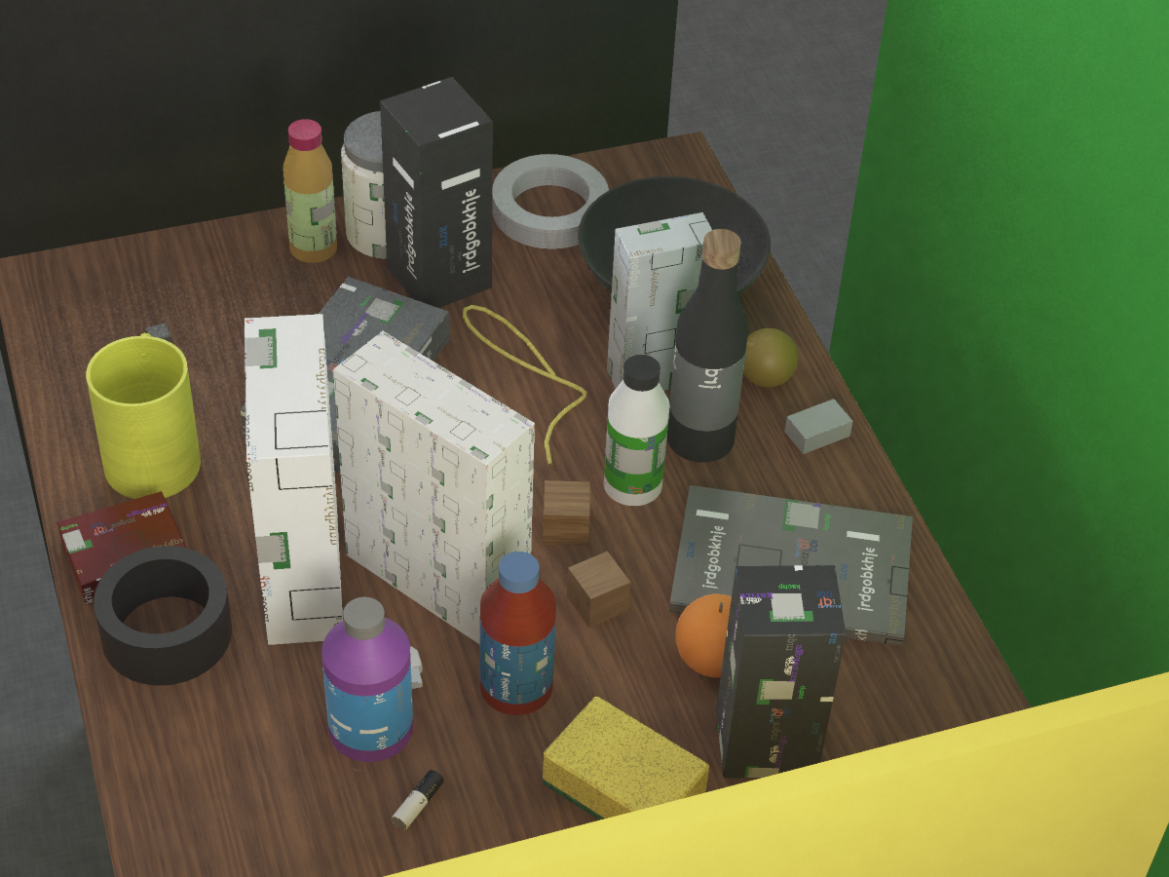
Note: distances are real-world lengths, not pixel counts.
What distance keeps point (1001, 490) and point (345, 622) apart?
0.833 m

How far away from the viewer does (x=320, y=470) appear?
1.568 m

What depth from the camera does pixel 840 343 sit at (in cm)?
247.4

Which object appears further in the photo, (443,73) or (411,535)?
(443,73)

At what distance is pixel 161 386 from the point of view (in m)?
1.823

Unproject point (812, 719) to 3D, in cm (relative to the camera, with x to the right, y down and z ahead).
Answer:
(17.0, 20.9, 158.7)

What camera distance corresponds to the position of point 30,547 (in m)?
2.973

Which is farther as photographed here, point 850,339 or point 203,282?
point 850,339

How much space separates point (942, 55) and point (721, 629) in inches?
27.31

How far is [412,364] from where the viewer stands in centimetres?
162.4

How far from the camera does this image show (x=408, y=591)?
1743 millimetres

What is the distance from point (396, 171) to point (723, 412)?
0.369m

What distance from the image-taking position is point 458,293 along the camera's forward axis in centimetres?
198.8

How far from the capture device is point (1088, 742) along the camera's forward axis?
4.630 ft

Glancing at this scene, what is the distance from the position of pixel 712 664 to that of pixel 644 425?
0.698ft

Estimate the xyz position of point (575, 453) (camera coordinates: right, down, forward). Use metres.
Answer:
(-0.008, 0.013, 1.867)

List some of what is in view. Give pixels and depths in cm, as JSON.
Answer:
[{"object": "bottle", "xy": [709, 357], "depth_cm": 177.1}]

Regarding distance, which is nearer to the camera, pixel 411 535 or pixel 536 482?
pixel 411 535
